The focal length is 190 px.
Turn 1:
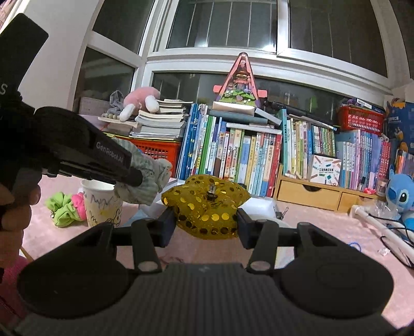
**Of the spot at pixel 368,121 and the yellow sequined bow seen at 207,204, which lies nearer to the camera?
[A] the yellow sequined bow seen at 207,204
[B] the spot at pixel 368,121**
[A] the yellow sequined bow seen at 207,204

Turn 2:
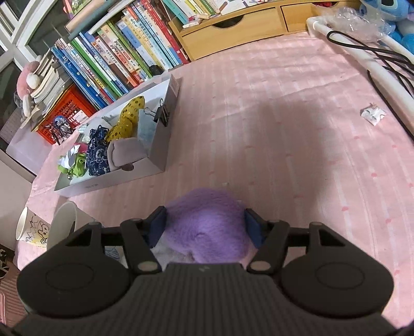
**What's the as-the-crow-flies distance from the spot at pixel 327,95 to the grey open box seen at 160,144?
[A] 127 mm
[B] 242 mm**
[B] 242 mm

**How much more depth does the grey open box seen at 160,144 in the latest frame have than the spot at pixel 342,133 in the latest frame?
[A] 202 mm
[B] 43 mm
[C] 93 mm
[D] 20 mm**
[C] 93 mm

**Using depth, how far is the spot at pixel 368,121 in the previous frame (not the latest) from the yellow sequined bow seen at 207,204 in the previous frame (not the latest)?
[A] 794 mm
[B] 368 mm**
[A] 794 mm

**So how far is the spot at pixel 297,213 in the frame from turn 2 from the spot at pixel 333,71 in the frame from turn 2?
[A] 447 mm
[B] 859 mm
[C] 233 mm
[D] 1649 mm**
[C] 233 mm

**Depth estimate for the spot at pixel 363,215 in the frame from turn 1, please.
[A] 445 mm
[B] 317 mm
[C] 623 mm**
[A] 445 mm

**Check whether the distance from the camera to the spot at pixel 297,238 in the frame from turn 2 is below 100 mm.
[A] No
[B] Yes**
[B] Yes

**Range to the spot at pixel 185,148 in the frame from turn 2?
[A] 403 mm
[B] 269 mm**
[B] 269 mm

